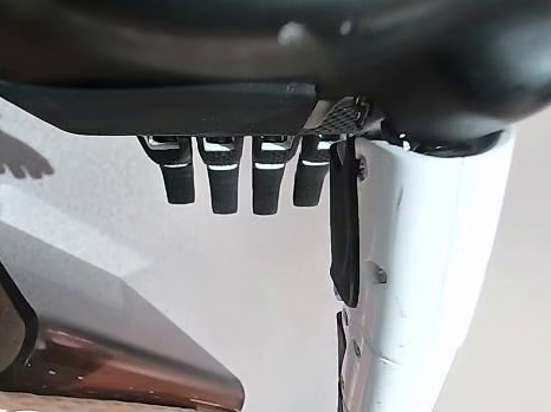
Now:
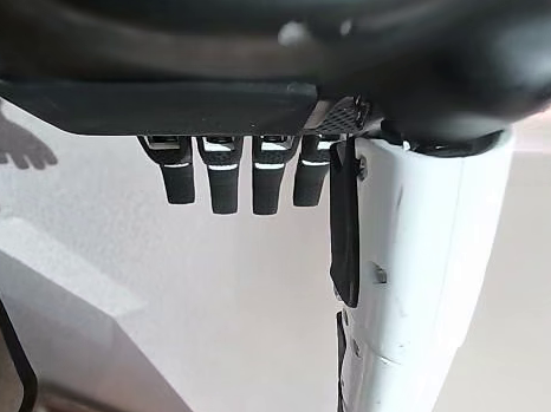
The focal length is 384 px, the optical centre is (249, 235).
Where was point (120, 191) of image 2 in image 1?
[107, 149]
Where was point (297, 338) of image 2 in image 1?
[307, 285]
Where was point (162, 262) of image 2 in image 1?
[161, 219]
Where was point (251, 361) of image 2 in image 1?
[264, 311]
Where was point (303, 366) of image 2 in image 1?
[316, 312]
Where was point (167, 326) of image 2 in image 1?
[175, 282]
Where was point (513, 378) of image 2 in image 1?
[527, 301]
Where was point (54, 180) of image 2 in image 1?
[38, 142]
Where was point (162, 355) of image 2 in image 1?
[175, 311]
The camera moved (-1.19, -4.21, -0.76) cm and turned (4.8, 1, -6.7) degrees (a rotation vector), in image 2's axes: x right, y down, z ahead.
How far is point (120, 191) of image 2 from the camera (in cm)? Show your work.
Same point in image 1: (107, 149)
Lens distortion: small
Corrected for the turn = (107, 149) rotated by (-4.8, -1, 6.7) degrees = (111, 166)
Parallax in y = 166 - 191 = -25 px
Pixels from centre = 166 - 235 = -69 px
Depth = (focal length * move down - pixels from centre * move ahead) / parallax = (384 * (-4.21) - (-69) * (-0.76)) / (-25) = (-1616.64 - 52.44) / (-25) = -1669.08 / (-25) = 66.8 cm
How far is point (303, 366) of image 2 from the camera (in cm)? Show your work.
Same point in image 1: (316, 312)
Lens distortion: small
Corrected for the turn = (316, 312) rotated by (-4.8, -1, 6.7) degrees = (299, 353)
Parallax in y = 353 - 366 = -13 px
Pixels from centre = 353 - 235 = 118 px
Depth = (focal length * move down - pixels from centre * move ahead) / parallax = (384 * (-4.21) - 118 * (-0.76)) / (-13) = (-1616.64 - (-89.68)) / (-13) = -1526.96 / (-13) = 117.5 cm
